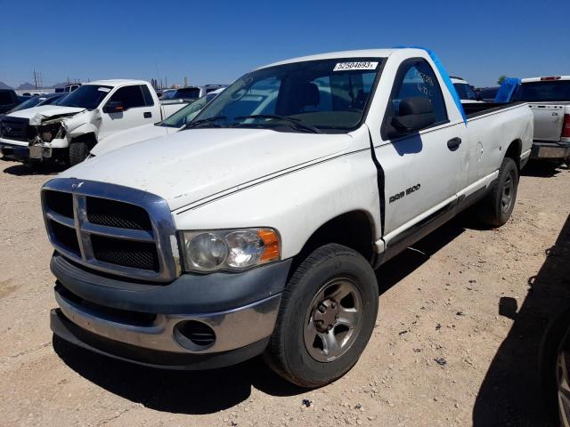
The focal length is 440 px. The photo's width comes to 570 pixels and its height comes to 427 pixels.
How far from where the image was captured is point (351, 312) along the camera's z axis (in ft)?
9.00

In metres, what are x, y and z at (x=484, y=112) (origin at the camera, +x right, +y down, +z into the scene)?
(2.01, -1.02, 4.48)

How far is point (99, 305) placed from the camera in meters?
2.35

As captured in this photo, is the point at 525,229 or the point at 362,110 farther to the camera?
the point at 525,229

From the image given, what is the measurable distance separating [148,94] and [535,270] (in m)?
9.30

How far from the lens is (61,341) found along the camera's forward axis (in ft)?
10.6

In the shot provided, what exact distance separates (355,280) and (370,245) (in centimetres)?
35

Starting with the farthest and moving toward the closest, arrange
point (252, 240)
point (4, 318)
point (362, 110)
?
point (4, 318) > point (362, 110) > point (252, 240)

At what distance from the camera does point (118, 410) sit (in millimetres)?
2545

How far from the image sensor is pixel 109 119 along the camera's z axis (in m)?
9.89

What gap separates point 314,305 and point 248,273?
59 centimetres

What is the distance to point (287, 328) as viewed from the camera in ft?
7.48

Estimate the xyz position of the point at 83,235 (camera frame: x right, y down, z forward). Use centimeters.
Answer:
(-105, 11, 231)

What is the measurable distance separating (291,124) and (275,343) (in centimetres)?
148

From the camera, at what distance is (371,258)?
3000mm

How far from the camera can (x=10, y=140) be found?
1002 cm

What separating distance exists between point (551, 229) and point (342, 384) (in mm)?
3850

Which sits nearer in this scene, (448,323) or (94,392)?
(94,392)

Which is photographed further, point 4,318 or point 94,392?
point 4,318

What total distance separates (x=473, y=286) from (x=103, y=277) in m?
3.04

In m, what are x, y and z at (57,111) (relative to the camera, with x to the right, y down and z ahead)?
(-4.92, -2.21, 9.62)

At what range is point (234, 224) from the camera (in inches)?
81.7

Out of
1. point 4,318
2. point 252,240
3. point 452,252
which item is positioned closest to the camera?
point 252,240
